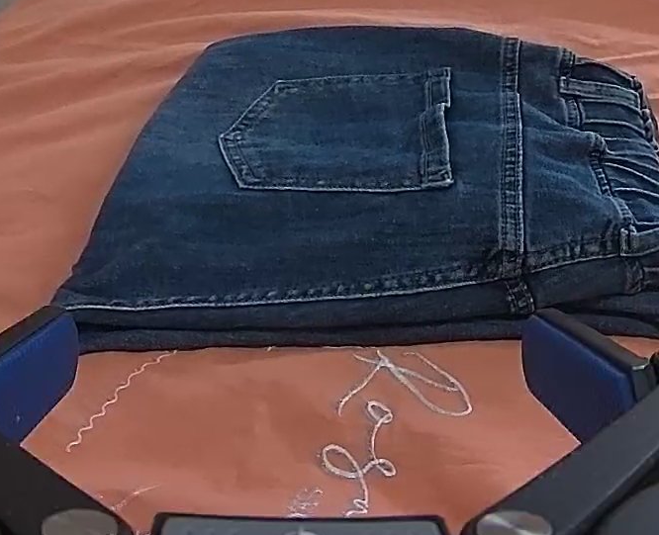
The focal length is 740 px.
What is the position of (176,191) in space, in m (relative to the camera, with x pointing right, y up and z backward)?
(-0.082, 0.040, -0.390)

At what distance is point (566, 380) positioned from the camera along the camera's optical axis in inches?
4.99

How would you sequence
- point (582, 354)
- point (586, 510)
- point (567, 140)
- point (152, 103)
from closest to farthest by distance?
point (586, 510) < point (582, 354) < point (567, 140) < point (152, 103)

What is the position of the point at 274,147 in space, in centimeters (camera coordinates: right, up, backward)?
(-3.1, 6.7, -41.2)

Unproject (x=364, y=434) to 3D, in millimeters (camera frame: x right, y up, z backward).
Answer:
(15, -71, -305)

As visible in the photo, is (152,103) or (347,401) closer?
(347,401)

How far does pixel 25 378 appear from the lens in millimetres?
117

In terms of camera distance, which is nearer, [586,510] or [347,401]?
[586,510]

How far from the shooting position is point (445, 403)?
315 mm

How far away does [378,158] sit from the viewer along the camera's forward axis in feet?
1.270

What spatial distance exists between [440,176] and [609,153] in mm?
102

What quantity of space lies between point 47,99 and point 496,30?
353 millimetres

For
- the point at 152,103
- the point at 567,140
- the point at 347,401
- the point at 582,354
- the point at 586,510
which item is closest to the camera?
the point at 586,510

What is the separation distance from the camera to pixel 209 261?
0.358m

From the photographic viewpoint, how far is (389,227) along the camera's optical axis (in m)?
0.352

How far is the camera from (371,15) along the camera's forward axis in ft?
1.877

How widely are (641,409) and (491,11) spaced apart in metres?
0.540

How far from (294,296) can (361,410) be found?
6.5 cm

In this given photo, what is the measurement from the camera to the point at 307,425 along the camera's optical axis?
1.018 feet

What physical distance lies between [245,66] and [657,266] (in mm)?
290

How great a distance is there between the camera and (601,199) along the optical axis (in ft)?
1.143

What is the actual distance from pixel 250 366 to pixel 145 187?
129mm
